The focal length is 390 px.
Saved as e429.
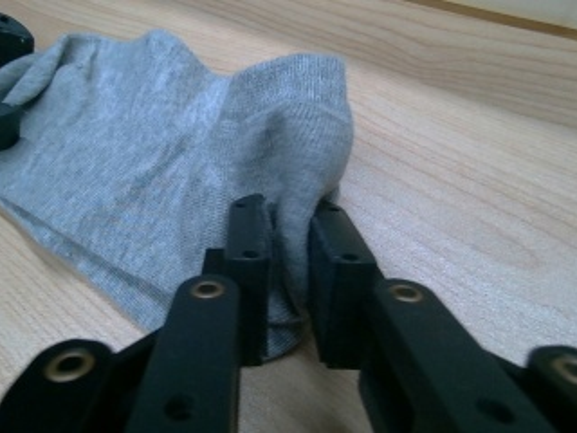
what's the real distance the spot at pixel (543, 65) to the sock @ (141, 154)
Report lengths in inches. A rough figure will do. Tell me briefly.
I get 5 inches.
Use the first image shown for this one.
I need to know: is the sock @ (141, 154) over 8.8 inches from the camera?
No
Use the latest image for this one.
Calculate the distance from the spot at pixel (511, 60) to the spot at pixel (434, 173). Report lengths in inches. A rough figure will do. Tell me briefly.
2 inches
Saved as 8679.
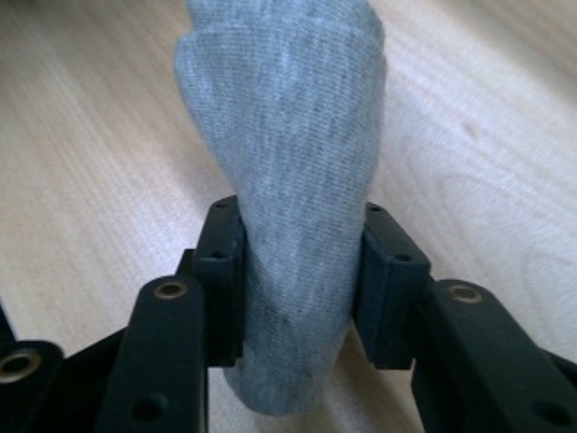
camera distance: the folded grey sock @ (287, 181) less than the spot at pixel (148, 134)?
Yes
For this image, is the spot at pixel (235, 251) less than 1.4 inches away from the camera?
No
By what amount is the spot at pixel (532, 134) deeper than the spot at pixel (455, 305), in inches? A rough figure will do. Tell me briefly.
Depth difference is 2 inches.
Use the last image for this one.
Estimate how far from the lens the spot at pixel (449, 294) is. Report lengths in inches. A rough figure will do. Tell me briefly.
Maybe 3 inches.
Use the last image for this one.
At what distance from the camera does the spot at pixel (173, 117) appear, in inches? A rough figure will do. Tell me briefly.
5 inches or so.
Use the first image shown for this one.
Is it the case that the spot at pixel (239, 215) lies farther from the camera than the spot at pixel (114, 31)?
No
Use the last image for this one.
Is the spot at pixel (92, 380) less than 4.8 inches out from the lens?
Yes
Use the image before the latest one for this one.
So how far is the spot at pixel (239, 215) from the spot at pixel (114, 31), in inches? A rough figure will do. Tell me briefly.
Straight line: 6 inches.
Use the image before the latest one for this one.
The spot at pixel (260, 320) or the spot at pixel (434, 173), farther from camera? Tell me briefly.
The spot at pixel (434, 173) is the farther one.
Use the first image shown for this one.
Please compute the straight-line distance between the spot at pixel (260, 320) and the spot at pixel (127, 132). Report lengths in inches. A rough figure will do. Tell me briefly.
Close to 3 inches.
